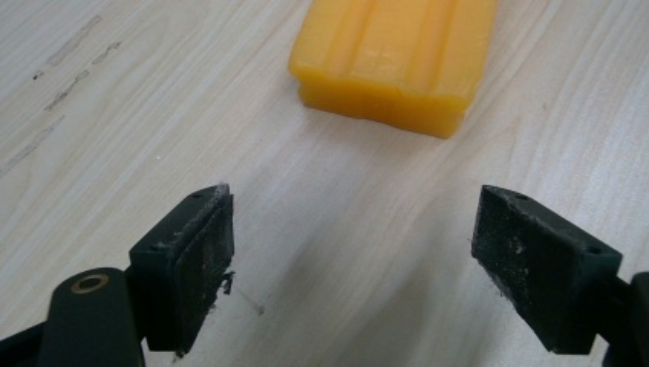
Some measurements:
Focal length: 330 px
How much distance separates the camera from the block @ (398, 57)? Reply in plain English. The z-distance from the camera to the block @ (398, 57) is 12.1cm.
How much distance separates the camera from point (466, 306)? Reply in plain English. The z-distance from the camera to point (466, 306) is 11.9cm.
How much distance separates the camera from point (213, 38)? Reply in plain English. The z-distance from the camera to point (213, 38) is 17.5cm.
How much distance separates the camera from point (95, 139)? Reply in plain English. The z-distance from the camera to point (95, 139) is 16.3cm.
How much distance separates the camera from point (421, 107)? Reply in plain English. The z-distance from the camera to point (421, 107) is 12.2cm.
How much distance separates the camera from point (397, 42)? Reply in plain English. The z-distance from the camera to point (397, 42) is 12.3cm.
